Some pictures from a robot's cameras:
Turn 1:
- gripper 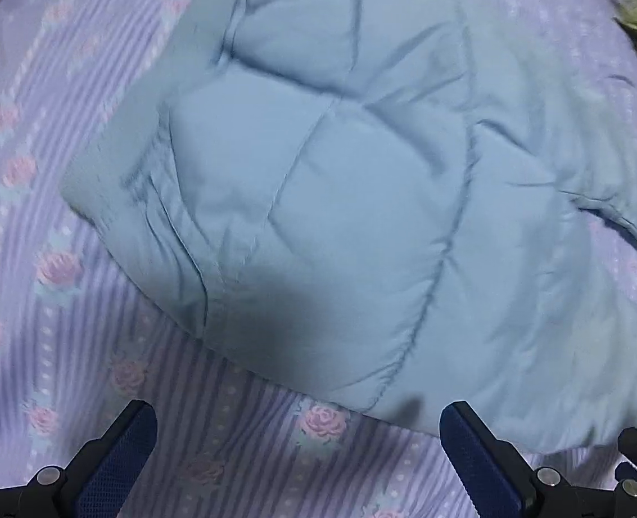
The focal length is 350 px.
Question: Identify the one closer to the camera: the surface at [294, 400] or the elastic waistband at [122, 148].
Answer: The elastic waistband at [122, 148] sits closer.

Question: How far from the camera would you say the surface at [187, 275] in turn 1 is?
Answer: Roughly 12.6 cm.

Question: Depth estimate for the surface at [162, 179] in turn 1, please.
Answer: About 12.7 cm from the camera.

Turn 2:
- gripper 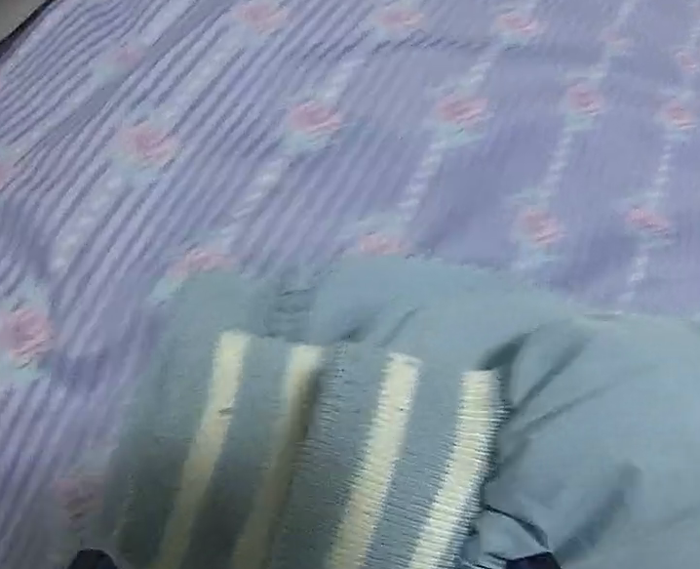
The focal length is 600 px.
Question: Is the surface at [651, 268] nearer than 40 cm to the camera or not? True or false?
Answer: true

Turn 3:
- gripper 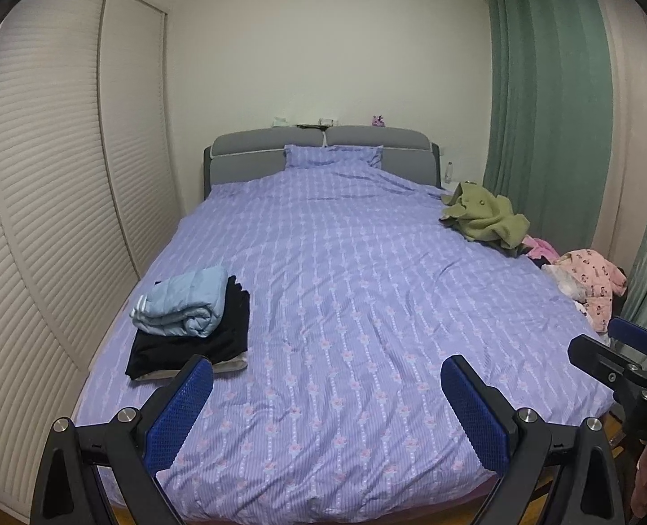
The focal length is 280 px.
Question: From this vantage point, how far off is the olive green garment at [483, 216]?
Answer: Roughly 114.5 cm.

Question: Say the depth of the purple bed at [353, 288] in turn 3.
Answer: Looks like 84.1 cm.

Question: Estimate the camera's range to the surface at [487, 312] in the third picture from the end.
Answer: I'd estimate 14.4 cm.

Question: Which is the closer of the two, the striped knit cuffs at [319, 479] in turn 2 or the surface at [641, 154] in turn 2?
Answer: It's the striped knit cuffs at [319, 479] in turn 2.

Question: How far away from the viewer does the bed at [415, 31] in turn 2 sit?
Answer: Somewhere near 25.6 cm.

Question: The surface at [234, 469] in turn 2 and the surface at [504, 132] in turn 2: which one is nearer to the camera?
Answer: That would be the surface at [234, 469] in turn 2.

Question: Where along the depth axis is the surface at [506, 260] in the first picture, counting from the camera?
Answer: It's 14.9 cm away.

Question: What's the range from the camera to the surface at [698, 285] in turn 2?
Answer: I'd estimate 22.7 cm.

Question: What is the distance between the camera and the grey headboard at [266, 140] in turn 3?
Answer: Depth: 195.2 cm.

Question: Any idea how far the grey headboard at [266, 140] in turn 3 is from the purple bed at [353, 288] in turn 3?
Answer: Roughly 160.2 cm.

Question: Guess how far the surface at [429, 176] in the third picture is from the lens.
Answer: Its depth is about 204.0 cm.

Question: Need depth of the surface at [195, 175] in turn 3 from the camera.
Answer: Estimated at 227.0 cm.

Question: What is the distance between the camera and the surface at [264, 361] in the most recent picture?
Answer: 61.3 cm.

